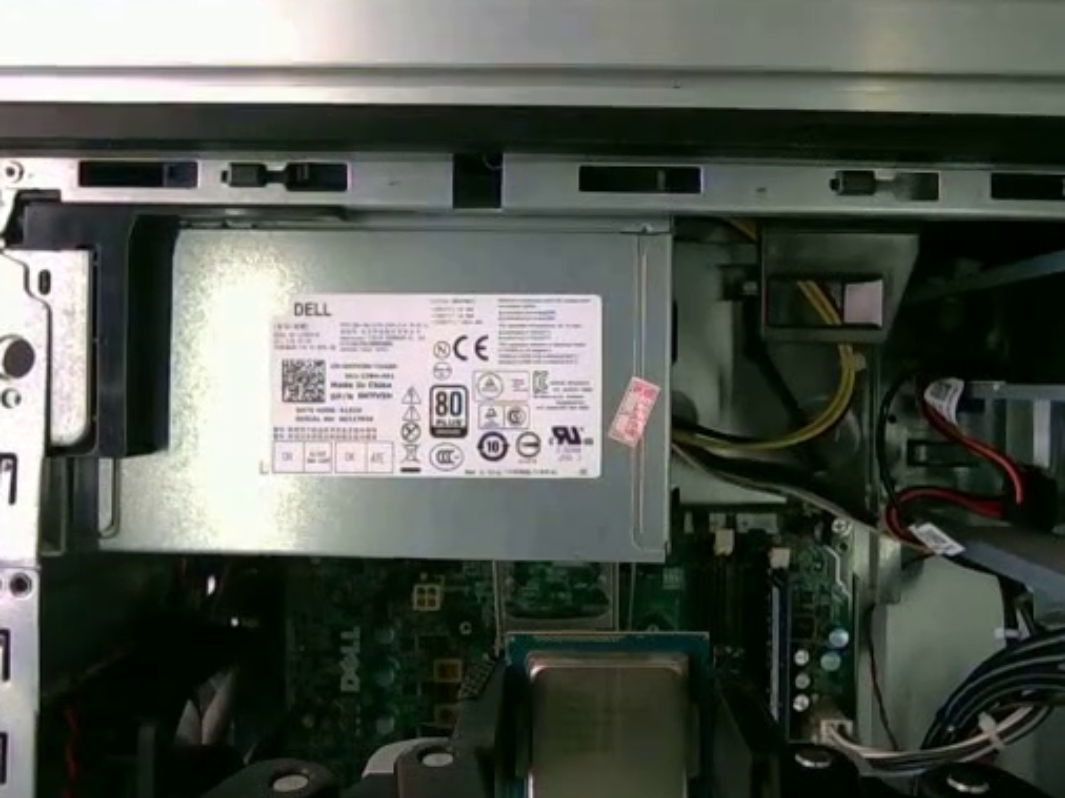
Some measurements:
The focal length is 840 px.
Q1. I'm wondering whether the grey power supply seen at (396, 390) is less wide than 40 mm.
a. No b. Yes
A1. a. No

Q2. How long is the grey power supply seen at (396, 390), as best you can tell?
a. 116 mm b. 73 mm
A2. a. 116 mm

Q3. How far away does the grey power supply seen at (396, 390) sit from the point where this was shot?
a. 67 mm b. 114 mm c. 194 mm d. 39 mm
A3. c. 194 mm

